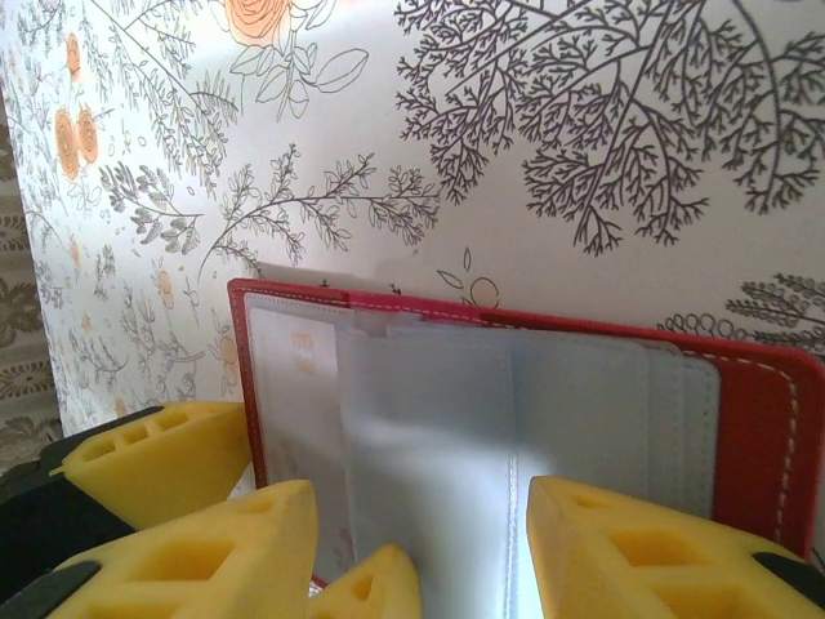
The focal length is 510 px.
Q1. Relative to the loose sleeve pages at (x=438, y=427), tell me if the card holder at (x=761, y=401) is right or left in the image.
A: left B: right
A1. B

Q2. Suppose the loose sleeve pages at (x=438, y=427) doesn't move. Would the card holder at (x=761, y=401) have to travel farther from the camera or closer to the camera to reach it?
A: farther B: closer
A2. A

